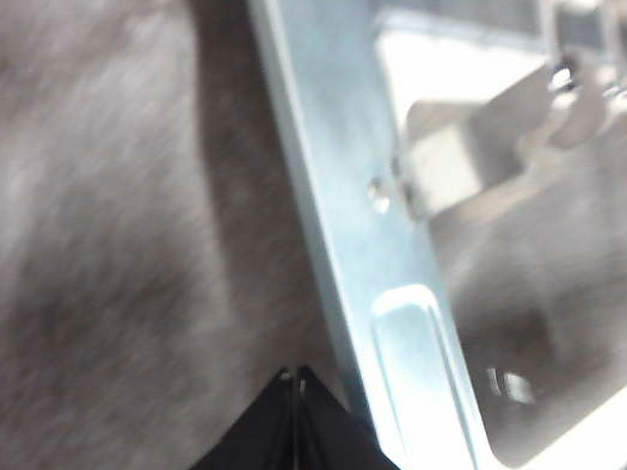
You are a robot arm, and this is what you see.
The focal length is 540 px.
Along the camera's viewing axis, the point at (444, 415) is 0.128 m out.
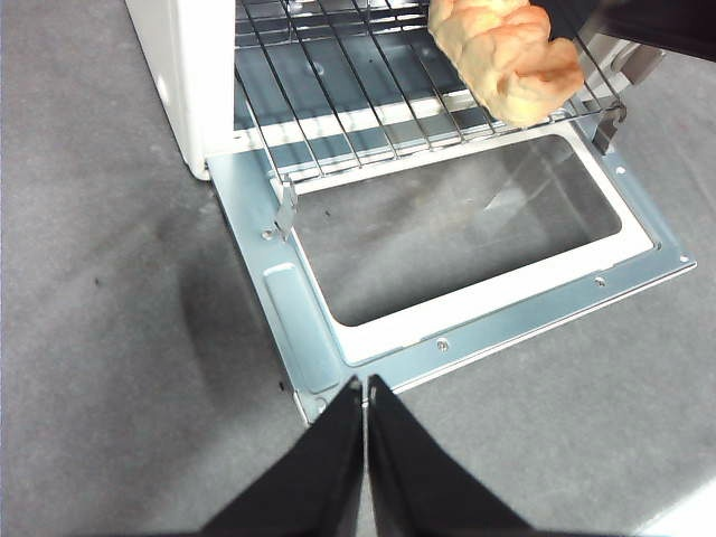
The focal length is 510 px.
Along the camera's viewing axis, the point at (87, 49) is 0.356 m out.
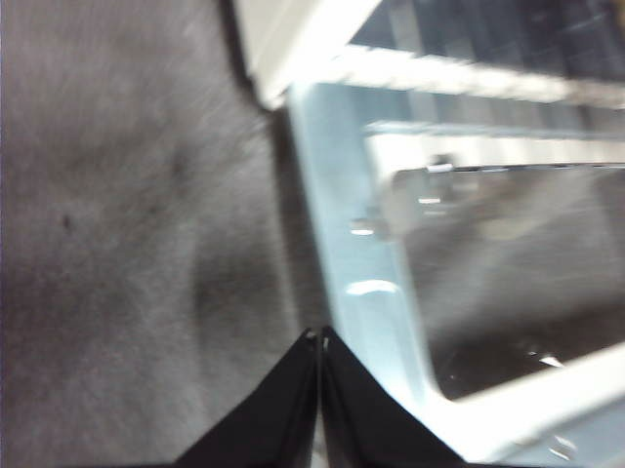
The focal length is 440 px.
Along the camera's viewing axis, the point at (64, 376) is 0.140 m out.
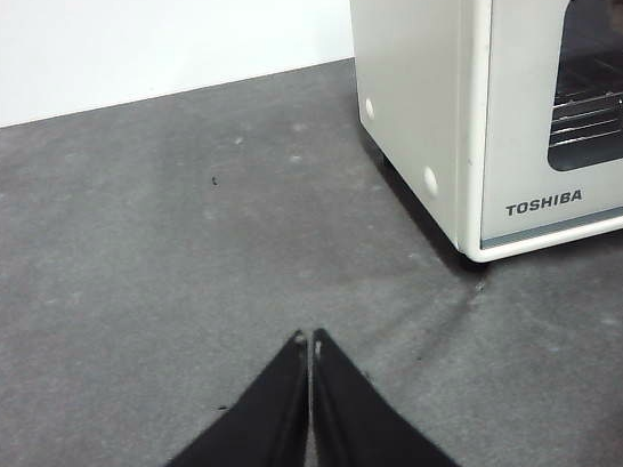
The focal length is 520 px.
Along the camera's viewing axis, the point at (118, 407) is 0.264 m out.
